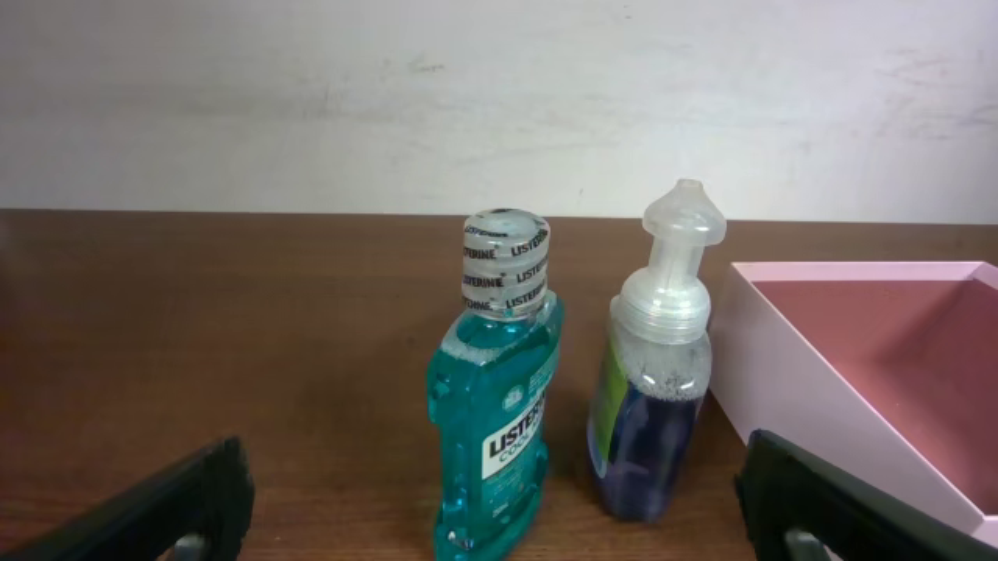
### how far the teal mouthwash bottle @ column 493, row 363 from gripper fingers
A: 5.2 inches
B: 3.4 inches
B

